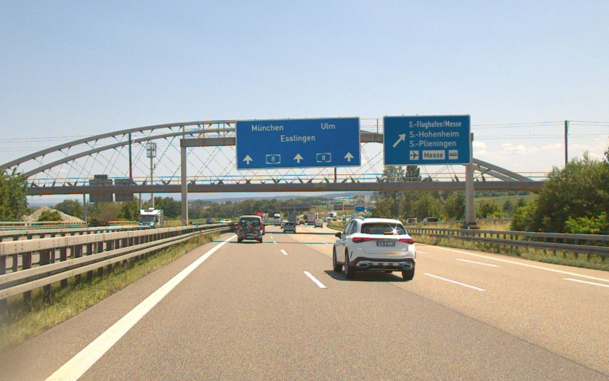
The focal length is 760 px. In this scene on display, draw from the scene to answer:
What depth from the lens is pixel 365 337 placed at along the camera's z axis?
10.5 metres

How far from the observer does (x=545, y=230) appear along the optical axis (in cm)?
4203

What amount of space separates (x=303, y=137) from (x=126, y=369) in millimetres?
49633

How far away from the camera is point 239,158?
56738mm

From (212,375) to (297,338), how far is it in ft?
8.84

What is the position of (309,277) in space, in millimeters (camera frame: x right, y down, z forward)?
(141, 2357, 21652)

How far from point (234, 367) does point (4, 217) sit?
7627 centimetres

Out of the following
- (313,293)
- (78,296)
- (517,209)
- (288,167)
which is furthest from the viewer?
(288,167)

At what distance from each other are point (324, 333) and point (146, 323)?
276cm

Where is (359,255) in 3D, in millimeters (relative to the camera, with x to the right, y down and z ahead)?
(1411, 1591, 19598)

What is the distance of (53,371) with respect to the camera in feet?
25.4

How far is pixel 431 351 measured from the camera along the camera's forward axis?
31.0 feet

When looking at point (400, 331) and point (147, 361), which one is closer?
point (147, 361)

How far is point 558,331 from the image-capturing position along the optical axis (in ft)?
37.9

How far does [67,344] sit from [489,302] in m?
9.23

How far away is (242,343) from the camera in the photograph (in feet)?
32.2

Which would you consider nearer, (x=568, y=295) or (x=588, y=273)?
(x=568, y=295)

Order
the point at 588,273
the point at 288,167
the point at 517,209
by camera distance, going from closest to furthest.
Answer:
1. the point at 588,273
2. the point at 517,209
3. the point at 288,167

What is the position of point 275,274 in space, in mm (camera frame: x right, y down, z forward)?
(-873, 2426, 23245)

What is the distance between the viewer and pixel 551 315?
1355 cm

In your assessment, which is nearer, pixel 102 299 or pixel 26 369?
pixel 26 369

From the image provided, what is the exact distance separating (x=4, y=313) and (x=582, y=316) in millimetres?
9595

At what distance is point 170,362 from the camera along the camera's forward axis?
8.38 meters
